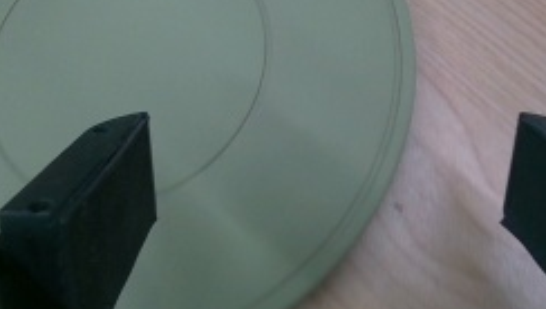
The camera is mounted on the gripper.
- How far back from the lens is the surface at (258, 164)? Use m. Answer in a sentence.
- The surface at (258, 164) lies at roughly 0.130m from the camera.
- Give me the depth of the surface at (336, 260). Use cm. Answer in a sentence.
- The z-distance from the camera to the surface at (336, 260) is 12.4cm.
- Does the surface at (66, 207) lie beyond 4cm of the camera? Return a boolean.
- true
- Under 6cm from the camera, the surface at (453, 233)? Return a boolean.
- false
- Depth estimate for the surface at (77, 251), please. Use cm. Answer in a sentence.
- The surface at (77, 251) is at a depth of 6.7cm.
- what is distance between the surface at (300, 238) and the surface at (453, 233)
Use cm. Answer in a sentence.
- The estimated distance from the surface at (453, 233) to the surface at (300, 238) is 4.0cm.
